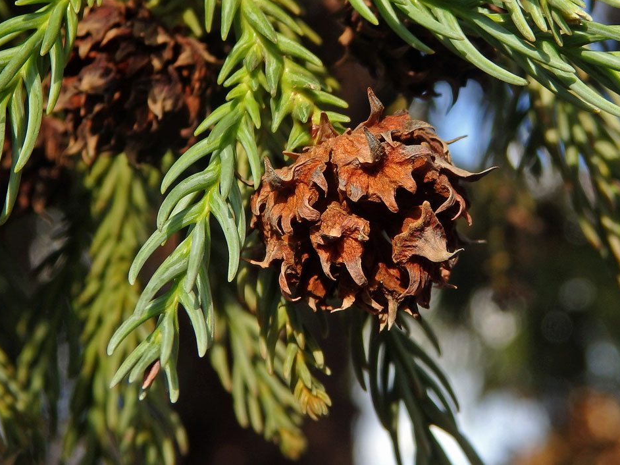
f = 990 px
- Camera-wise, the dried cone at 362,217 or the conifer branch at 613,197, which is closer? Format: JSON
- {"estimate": "dried cone"}
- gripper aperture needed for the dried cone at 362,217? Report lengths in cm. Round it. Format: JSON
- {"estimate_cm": 2}
